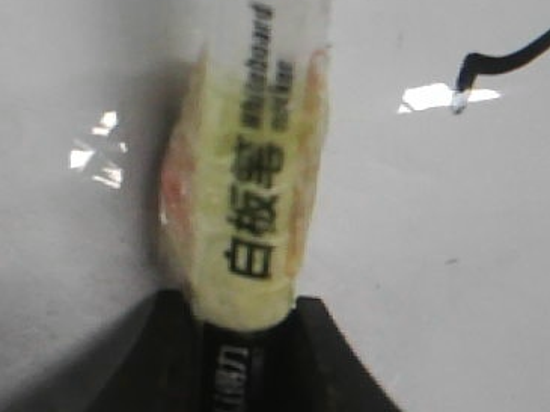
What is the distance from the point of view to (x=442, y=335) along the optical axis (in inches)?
5.76

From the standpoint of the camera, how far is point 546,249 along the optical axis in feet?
0.499

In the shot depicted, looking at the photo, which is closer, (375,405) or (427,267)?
(375,405)

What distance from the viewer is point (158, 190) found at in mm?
114

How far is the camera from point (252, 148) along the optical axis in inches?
3.78

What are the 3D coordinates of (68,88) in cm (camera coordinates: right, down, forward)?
(-3.0, -1.7, 10.4)

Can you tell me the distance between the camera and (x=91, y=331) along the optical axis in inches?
4.61

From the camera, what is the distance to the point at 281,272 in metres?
0.104

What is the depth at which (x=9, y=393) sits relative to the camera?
11.4cm

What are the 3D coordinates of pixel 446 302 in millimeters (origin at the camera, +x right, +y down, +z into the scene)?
(32, 18, 145)

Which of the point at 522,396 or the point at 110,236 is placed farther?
the point at 522,396

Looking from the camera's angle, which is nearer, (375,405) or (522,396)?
(375,405)

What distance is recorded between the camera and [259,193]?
0.322 feet

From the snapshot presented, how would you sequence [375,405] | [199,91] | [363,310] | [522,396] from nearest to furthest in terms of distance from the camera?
[375,405]
[199,91]
[363,310]
[522,396]

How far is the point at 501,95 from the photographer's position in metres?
0.137

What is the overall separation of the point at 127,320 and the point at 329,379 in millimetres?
43

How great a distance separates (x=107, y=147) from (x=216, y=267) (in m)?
0.025

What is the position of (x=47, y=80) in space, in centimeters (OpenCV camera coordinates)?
(-3.2, -1.8, 10.3)

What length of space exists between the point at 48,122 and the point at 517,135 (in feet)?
0.281

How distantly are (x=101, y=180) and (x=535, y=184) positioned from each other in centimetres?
8.4

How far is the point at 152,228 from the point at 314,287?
1.21 inches

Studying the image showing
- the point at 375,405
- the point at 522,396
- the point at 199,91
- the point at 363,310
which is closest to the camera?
the point at 375,405
